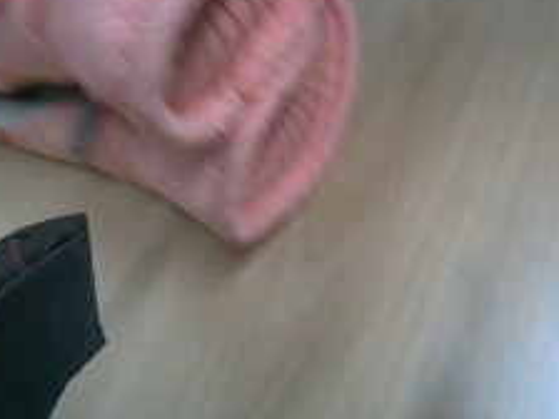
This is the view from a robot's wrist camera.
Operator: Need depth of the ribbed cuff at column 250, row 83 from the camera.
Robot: Along the camera's viewing axis, the ribbed cuff at column 250, row 83 is 148 millimeters out.
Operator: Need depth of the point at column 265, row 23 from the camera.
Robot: Along the camera's viewing axis, the point at column 265, row 23 is 148 millimeters out.
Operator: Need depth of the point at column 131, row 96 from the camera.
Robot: Along the camera's viewing axis, the point at column 131, row 96 is 135 millimeters out.
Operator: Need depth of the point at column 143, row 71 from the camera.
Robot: Along the camera's viewing axis, the point at column 143, row 71 is 131 millimeters out.
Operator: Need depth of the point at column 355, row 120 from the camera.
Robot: Along the camera's viewing axis, the point at column 355, row 120 is 195 millimeters out.
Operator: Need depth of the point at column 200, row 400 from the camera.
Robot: Along the camera's viewing axis, the point at column 200, row 400 is 143 millimeters out.
